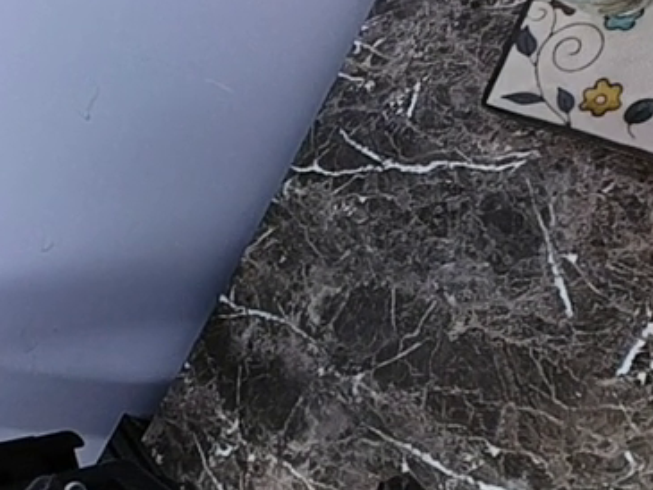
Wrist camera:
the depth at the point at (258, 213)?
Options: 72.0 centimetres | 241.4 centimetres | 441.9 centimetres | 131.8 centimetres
72.0 centimetres
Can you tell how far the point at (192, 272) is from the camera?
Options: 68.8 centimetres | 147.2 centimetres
68.8 centimetres
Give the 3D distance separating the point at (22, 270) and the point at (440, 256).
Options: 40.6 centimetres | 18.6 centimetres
40.6 centimetres
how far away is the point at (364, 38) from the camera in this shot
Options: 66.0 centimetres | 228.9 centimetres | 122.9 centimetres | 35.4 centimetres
66.0 centimetres
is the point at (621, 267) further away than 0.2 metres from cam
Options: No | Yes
Yes
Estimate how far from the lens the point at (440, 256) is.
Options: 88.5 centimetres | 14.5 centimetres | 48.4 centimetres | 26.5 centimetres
48.4 centimetres
